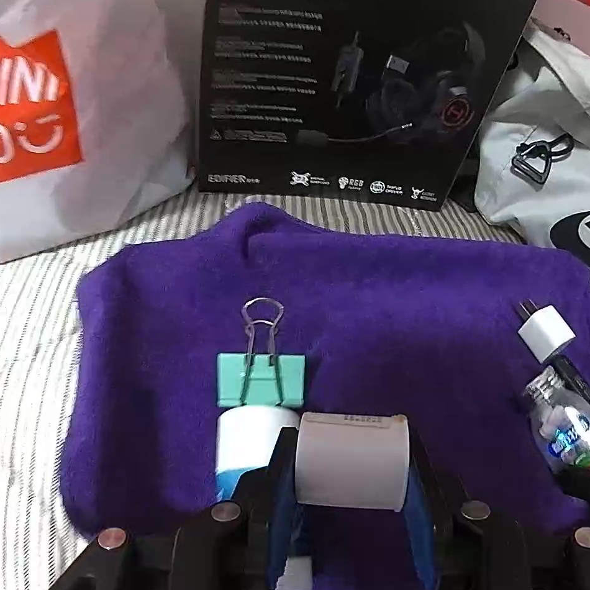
Prompt: Is the grey-white cylinder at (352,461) too wide to fit between gripper fingers opened all the way to 13 mm? Reply YES or NO.
Response: YES

Prompt: The black headset box at (359,40) remains still. In the picture, must the teal binder clip travel down or up to get to it?
Response: Up

Prompt: Moving the black headset box at (359,40) horizontally to reach the teal binder clip: right or left?
Response: Left

Prompt: In comparison with the teal binder clip, is the white Miniso bag at (69,82) positioned left or right in the photo?
Response: Left

Prompt: For moving the white Miniso bag at (69,82) to the grey-white cylinder, state the direction in the image: up or down.
Response: Down

Prompt: Which way across the photo must the white Miniso bag at (69,82) be dragged so that it reaches the grey-white cylinder? Answer right or left.
Response: Right

